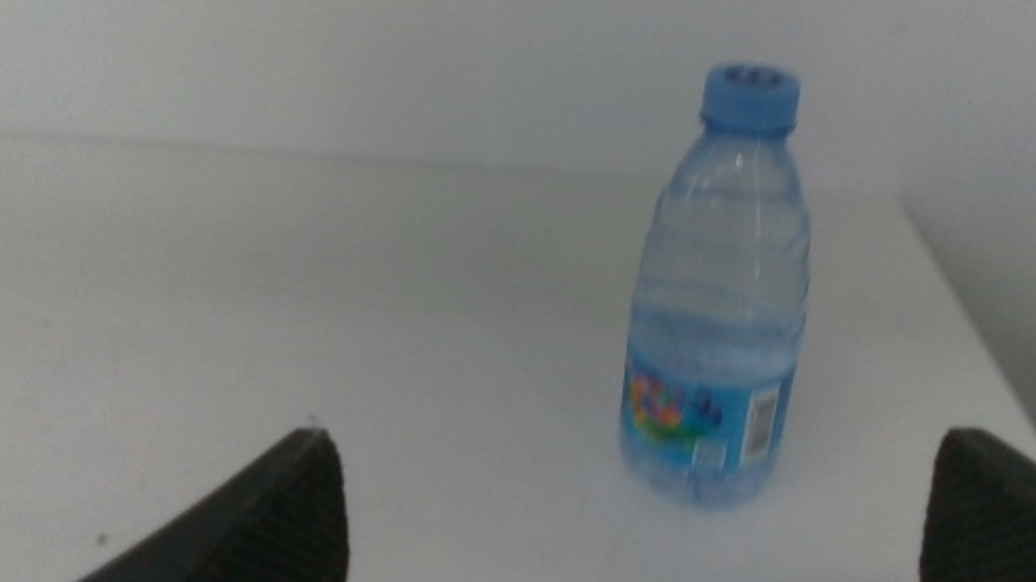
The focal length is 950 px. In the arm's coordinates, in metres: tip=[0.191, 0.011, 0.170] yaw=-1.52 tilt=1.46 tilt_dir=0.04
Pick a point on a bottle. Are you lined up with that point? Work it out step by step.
Bottle: pixel (724, 321)
Going straight down, the gripper lands: below the picture
Offset right in the picture ≈ 0.050 m
Offset up in the picture ≈ 0.196 m
Picture right, in the arm's axes = (cos(yaw), sin(yaw)) = (cos(-1.52), sin(-1.52)) = (0.051, -0.999)
Picture up, in the arm's axes = (-sin(yaw), cos(yaw)) = (0.999, 0.051)
Move = offset right × picture right + offset up × picture up = 0.050 × (0.051, -0.999) + 0.196 × (0.999, 0.051) = (0.198, -0.040) m
New position = tip + move = (0.191, 0.011) + (0.198, -0.040) = (0.389, -0.029) m
Length of the move = √(0.198² + (-0.040)²) = 0.202 m
Lined up (within 0.02 m)? 0.202 ≥ 0.02, so no
